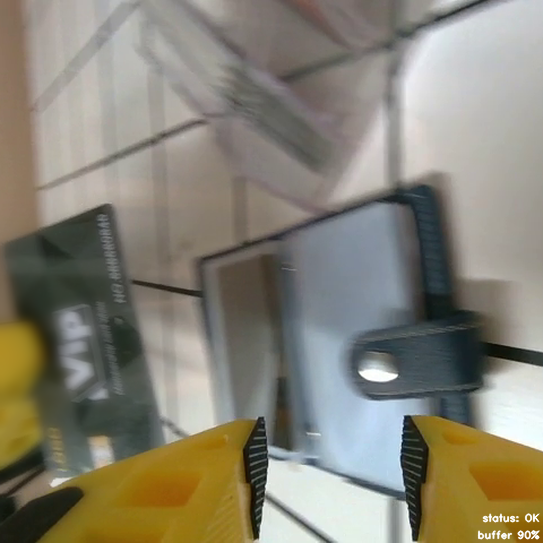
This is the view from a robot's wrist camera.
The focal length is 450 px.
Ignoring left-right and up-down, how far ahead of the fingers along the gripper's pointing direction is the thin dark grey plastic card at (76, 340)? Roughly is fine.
about 0.05 meters
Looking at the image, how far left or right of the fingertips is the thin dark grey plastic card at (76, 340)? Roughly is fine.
0.08 meters left
